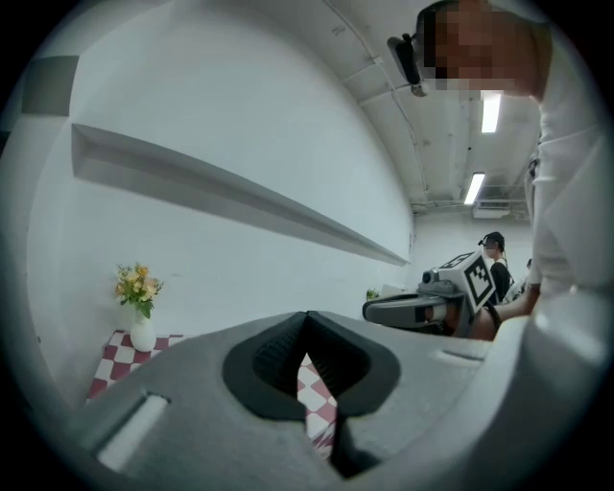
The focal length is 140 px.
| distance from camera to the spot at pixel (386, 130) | 166.8 centimetres |
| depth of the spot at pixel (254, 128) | 52.8 centimetres |
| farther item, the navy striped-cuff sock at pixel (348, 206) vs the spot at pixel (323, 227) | not visible |
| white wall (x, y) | (241, 126) |
